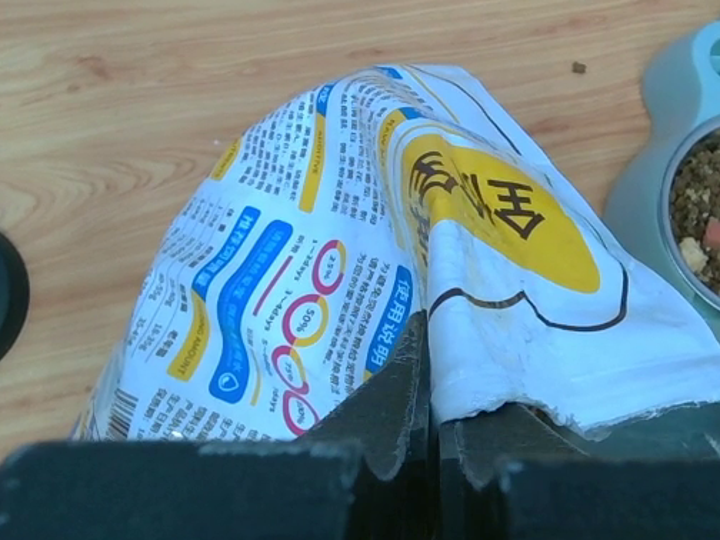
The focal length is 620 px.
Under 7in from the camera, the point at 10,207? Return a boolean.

False

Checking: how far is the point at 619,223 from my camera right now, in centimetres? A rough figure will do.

That's 38cm.

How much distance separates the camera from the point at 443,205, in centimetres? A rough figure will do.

It's roughly 14cm from the lens.

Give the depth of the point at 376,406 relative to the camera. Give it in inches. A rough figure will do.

It's 4in away.

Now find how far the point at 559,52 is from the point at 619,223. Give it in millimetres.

About 135mm, straight-line.

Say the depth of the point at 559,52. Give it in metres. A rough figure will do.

The point at 559,52 sits about 0.42m away.

